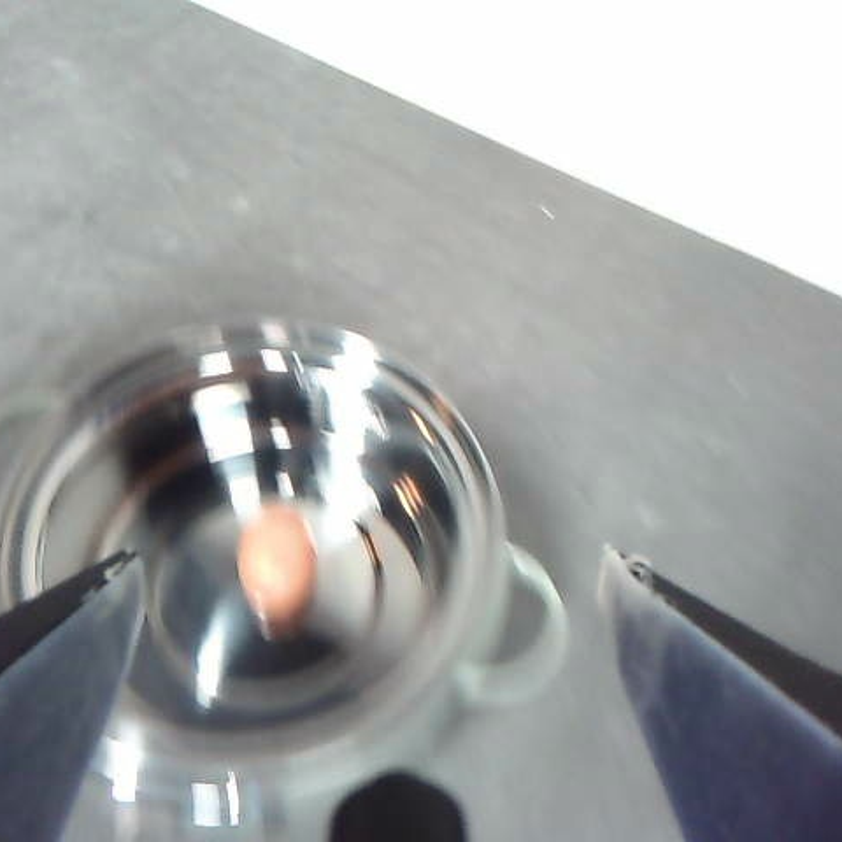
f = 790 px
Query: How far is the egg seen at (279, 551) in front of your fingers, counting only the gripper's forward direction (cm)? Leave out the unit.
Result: 23.3
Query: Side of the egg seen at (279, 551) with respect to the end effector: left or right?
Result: left
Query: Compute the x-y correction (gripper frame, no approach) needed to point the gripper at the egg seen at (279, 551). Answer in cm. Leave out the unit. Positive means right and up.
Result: -5.4, -13.5
